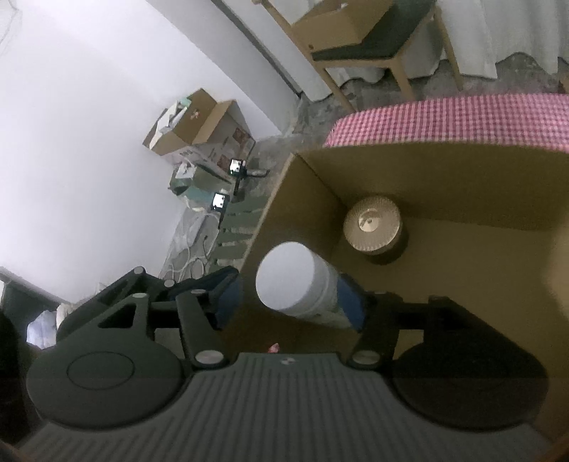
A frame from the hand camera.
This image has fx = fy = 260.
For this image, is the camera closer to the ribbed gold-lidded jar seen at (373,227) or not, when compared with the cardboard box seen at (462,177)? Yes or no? No.
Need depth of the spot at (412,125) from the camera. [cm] 34.6
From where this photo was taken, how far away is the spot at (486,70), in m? 0.752
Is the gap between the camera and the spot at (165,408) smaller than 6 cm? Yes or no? Yes.
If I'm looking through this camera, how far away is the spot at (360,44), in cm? 63.3
